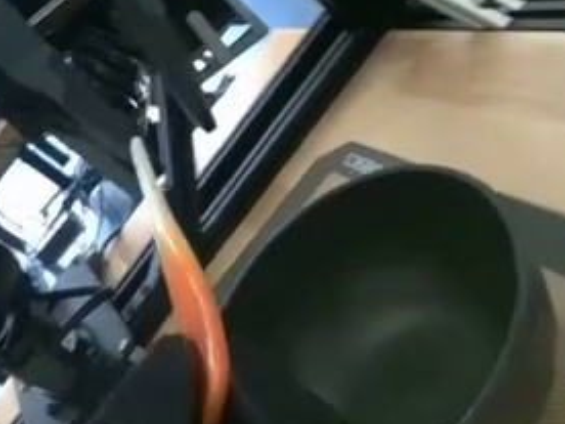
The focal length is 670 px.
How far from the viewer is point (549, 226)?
33.0cm

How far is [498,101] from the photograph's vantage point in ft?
1.321

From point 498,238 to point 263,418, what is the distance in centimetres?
21.1

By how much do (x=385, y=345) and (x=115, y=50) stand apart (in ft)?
0.618

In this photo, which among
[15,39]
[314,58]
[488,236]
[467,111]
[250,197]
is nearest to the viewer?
[15,39]

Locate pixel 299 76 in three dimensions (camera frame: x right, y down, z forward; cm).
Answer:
(1.0, -10.9, 55.9)

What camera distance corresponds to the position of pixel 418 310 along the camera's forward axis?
322 millimetres

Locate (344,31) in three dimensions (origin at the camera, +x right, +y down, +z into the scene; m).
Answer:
(0.043, -0.137, 0.535)

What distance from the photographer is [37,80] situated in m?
0.206

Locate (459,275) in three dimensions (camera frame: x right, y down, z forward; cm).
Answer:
(7.4, 2.8, 30.8)

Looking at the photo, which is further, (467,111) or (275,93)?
(275,93)

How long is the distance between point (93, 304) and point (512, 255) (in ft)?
1.182

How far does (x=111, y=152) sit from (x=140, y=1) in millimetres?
49

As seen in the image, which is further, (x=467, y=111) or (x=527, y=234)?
(x=467, y=111)

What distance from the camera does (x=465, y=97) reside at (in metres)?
0.424

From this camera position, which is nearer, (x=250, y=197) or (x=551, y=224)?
(x=551, y=224)

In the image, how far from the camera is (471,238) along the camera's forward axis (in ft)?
0.952

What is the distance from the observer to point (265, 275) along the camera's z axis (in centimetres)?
33.8

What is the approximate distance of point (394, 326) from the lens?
32.6cm

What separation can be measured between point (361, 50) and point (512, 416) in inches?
13.85

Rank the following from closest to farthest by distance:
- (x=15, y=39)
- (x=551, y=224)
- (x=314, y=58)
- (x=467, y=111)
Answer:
(x=15, y=39) → (x=551, y=224) → (x=467, y=111) → (x=314, y=58)

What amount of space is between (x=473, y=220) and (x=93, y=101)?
0.511ft

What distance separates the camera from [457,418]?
29.0cm
